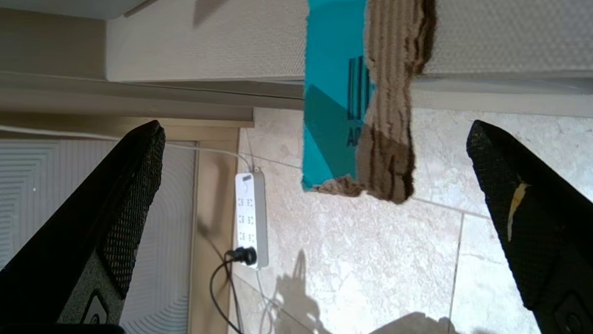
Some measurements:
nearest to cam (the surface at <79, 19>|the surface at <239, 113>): The surface at <79, 19>.
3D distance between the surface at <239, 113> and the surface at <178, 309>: 55.2 cm.
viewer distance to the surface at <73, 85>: 40.0 cm.
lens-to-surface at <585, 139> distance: 47.5 cm.
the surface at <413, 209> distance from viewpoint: 66.5 cm.
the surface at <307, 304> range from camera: 89.0 cm.
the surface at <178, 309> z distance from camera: 110.1 cm.
